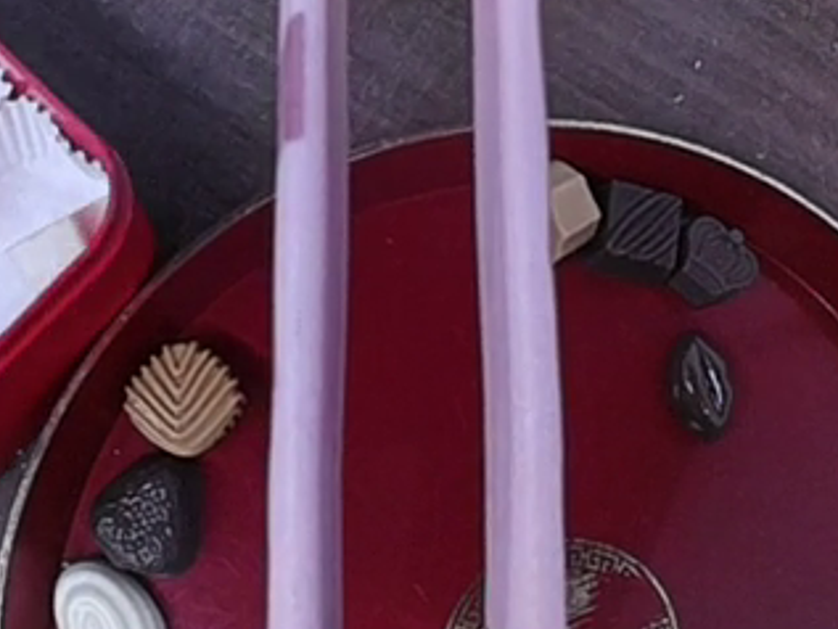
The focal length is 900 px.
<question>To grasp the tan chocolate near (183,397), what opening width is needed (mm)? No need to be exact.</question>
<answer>27 mm</answer>
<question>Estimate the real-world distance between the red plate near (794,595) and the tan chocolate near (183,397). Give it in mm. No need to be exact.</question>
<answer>190 mm</answer>
